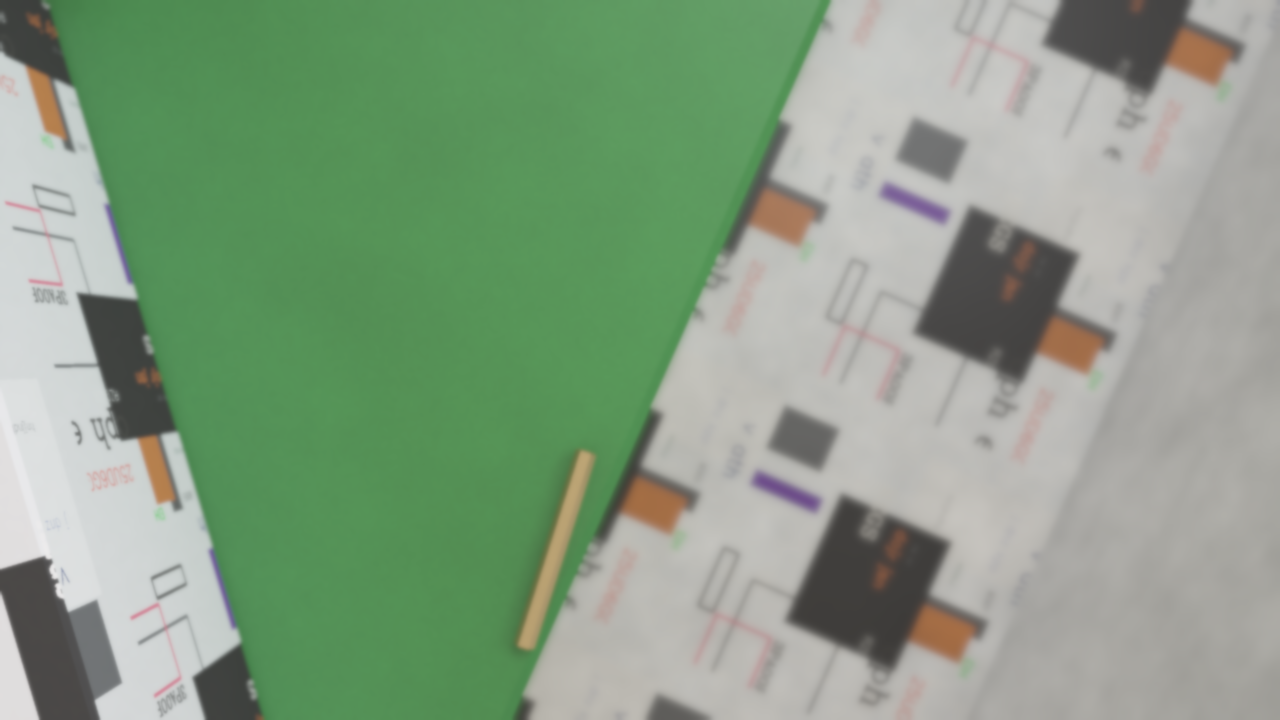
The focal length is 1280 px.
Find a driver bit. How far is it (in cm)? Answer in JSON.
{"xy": [554, 549], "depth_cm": 21.8}
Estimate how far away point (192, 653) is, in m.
0.20
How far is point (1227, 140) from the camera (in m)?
0.93
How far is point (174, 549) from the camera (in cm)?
20.4
